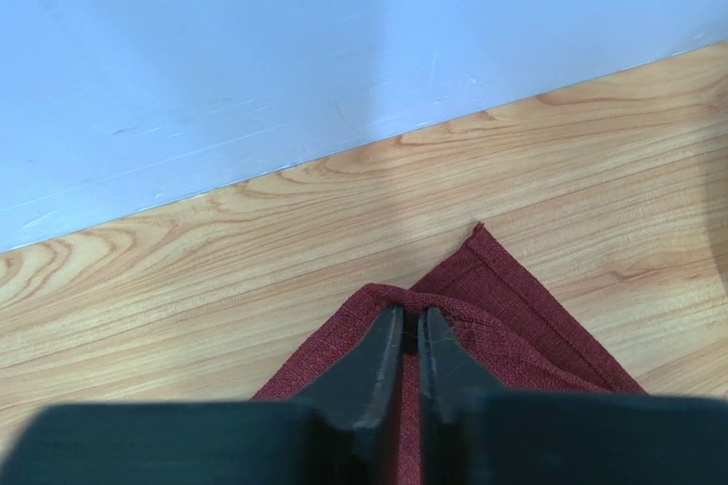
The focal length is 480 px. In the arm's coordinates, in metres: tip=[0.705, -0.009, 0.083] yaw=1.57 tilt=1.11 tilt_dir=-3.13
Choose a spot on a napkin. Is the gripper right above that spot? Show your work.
Napkin: pixel (519, 321)
Going straight down, the gripper lands at: (410, 334)
Gap right in the image ≈ 0.045 m
Gap up in the image ≈ 0.005 m
Image right, in the arm's axes = (cos(yaw), sin(yaw)) = (cos(1.57), sin(1.57)) = (0.001, 1.000)
Image up, in the arm's axes = (-sin(yaw), cos(yaw)) = (-1.000, 0.001)
Move = gap right × image right + gap up × image up = 0.045 × (0.001, 1.000) + 0.005 × (-1.000, 0.001) = (-0.005, 0.045) m
Target = tip + move = (0.705, -0.009) + (-0.005, 0.045) = (0.700, 0.036) m
Distance to move = √((-0.005)² + 0.045²) = 0.045 m
Lined up (within 0.02 m)? 0.045 ≥ 0.02, so no
